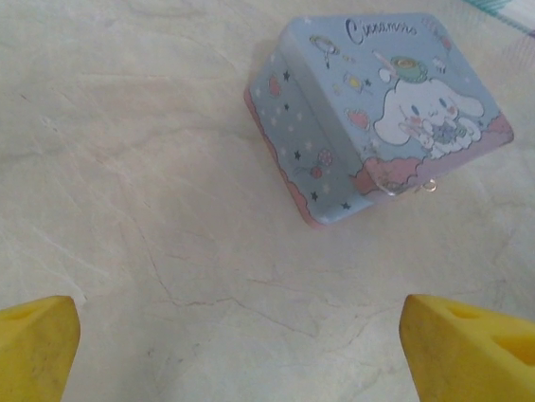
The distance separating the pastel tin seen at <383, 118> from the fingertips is eighteen centimetres.
